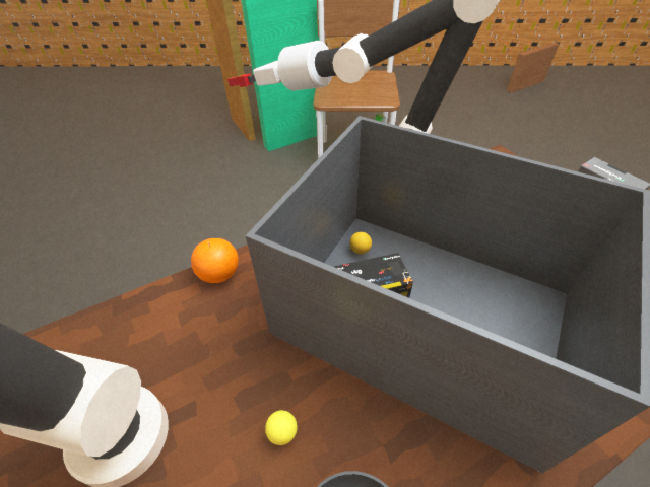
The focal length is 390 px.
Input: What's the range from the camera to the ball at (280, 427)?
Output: 47.5 centimetres.
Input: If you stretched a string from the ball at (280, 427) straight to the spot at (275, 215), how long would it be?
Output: 26.0 centimetres.
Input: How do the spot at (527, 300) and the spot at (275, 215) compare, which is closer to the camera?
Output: The spot at (275, 215).
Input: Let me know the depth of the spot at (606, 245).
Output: 53.9 centimetres.
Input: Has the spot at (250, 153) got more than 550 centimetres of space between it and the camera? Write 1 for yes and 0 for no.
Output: 0
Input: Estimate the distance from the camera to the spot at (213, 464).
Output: 48.4 centimetres.
